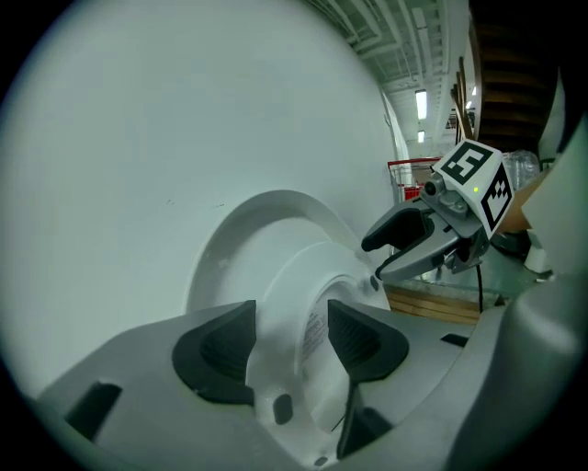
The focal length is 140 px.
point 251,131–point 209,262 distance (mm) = 213
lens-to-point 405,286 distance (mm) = 915
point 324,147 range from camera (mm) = 341
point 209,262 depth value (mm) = 128
